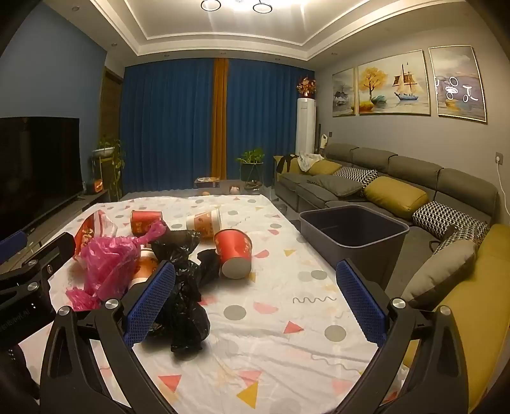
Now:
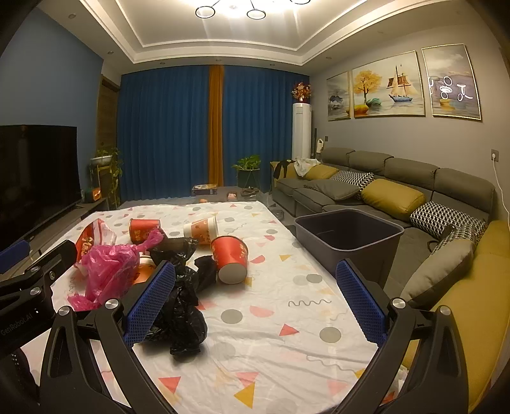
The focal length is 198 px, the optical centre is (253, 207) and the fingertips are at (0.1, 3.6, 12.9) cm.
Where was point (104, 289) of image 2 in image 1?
[103, 282]
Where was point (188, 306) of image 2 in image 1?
[190, 302]
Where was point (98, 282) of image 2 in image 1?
[97, 275]
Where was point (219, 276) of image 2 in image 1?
[223, 271]
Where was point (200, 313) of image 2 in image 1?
[203, 309]
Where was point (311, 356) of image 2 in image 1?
[315, 355]
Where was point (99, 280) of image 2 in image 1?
[98, 274]
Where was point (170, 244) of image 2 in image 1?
[172, 237]
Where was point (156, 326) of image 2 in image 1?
[156, 323]
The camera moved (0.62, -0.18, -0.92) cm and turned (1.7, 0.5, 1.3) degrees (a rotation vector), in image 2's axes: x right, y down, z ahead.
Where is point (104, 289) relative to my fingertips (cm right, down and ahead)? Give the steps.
In image 1: (103, 282)
Lens distortion: too large to triangulate
Estimated depth ≈ 19.2 cm
Right of the camera ≈ -20.2 cm
Down from the camera ≈ 11.0 cm
From the fingertips = (right, down, depth) − fingertips = (-20.2, 11.0, 19.2) − (0.1, 3.6, 12.9) = (-20.3, 7.4, 6.3) cm
If I closed now, would that point be between the fingertips? no
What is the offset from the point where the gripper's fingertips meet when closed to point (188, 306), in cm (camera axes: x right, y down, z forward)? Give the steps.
In image 1: (190, 302)
Lens distortion: too large to triangulate
Estimated depth ≈ 20.3 cm
Right of the camera ≈ -7.7 cm
Down from the camera ≈ 11.8 cm
From the fingertips = (right, down, depth) − fingertips = (-7.7, 11.8, 20.3) − (0.1, 3.6, 12.9) = (-7.8, 8.2, 7.4) cm
If I closed now, would that point be between the fingertips? no
